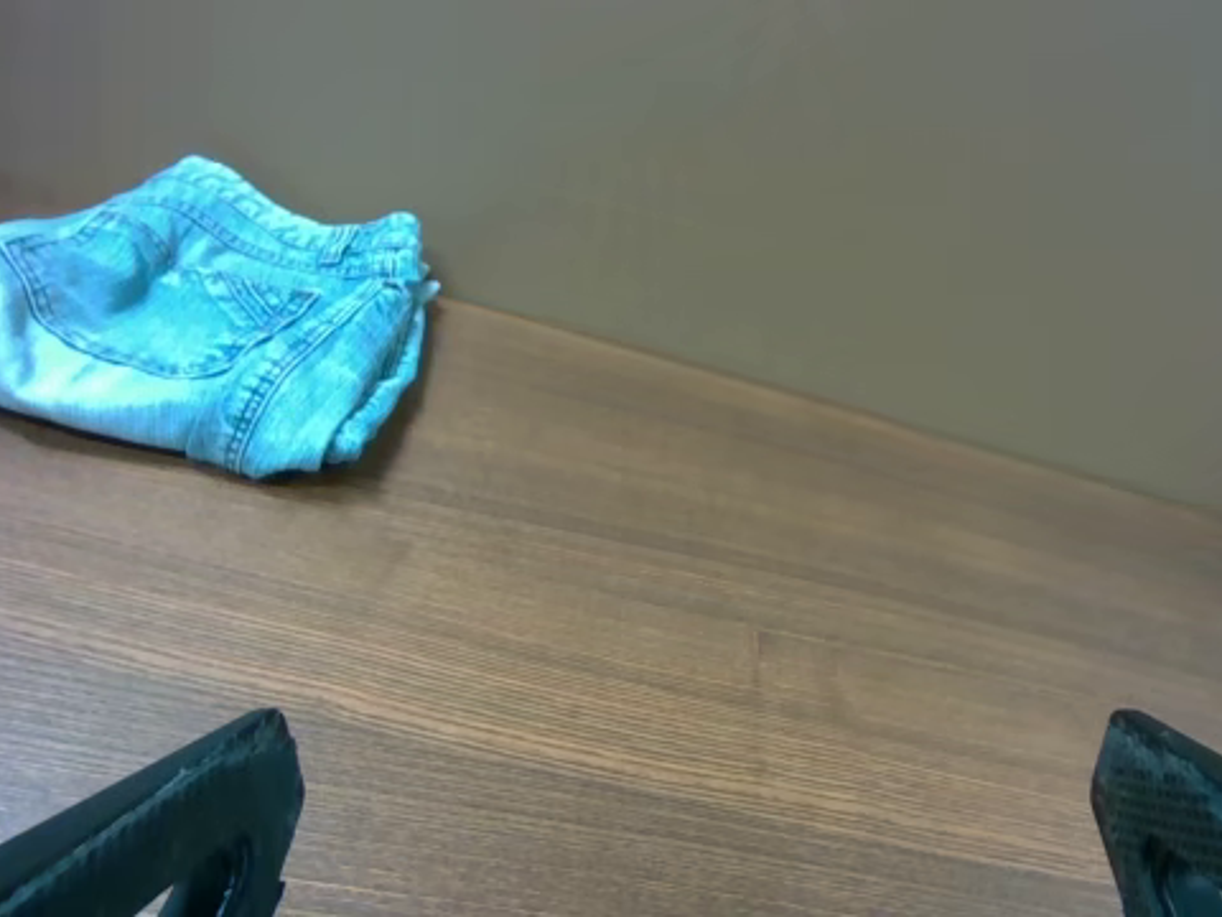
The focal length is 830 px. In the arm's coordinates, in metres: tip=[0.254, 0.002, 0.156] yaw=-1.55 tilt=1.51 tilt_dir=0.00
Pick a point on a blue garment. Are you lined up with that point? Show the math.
Blue garment: pixel (179, 319)
Spot straight below the gripper: below the picture
Error right in the picture ≈ -0.239 m
Error up in the picture ≈ 0.339 m
Picture right, in the arm's axes = (cos(yaw), sin(yaw)) = (cos(-1.55), sin(-1.55)) = (0.021, -1.000)
Picture up, in the arm's axes = (-sin(yaw), cos(yaw)) = (1.000, 0.021)
Move = error right × picture right + error up × picture up = -0.239 × (0.021, -1.000) + 0.339 × (1.000, 0.021) = (0.334, 0.246) m
Goal = tip + move = (0.254, 0.002) + (0.334, 0.246) = (0.588, 0.248) m
Length of the move = √(0.334² + 0.246²) = 0.415 m
Lined up (within 0.02 m)? 0.415 ≥ 0.02, so no
